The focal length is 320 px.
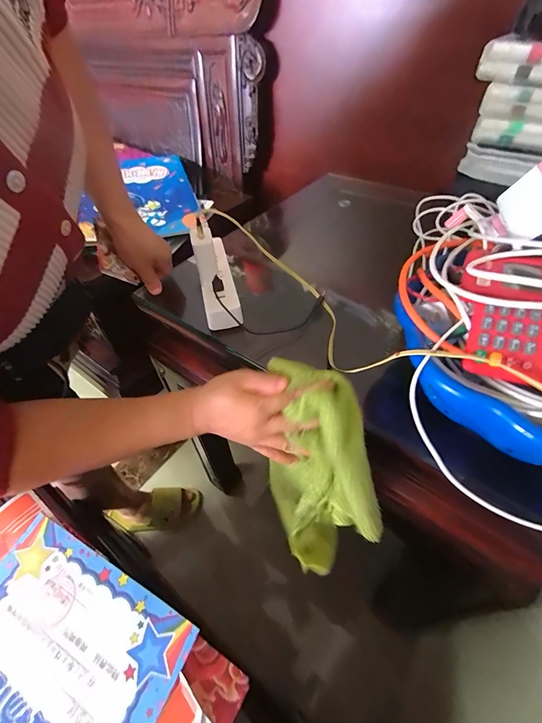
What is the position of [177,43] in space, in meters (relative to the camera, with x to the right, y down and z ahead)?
(-0.240, -0.818, 0.825)

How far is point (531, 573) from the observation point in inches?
12.24

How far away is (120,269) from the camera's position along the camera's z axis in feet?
1.430

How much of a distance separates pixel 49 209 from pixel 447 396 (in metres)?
0.338

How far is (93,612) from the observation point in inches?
11.30

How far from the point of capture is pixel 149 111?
1.040 meters

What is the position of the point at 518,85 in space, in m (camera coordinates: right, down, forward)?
(0.256, -0.286, 0.331)

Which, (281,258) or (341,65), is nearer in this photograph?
(341,65)

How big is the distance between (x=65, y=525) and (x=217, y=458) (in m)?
0.566

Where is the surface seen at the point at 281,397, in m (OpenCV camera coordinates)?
(0.010, 0.035, 0.316)

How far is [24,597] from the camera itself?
300 mm

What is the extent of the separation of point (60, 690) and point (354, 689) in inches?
62.60

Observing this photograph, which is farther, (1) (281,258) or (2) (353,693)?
(2) (353,693)

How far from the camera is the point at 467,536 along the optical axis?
0.330 meters

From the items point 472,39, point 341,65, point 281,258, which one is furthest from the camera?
point 281,258

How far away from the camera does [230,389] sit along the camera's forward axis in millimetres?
321

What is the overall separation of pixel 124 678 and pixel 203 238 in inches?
17.03

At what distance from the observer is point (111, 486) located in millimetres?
760

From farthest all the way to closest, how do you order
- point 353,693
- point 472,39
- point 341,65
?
point 353,693
point 341,65
point 472,39

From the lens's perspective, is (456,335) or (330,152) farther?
(330,152)

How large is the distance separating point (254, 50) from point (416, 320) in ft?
2.718

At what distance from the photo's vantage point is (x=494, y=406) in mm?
221

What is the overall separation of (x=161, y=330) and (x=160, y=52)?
0.860m
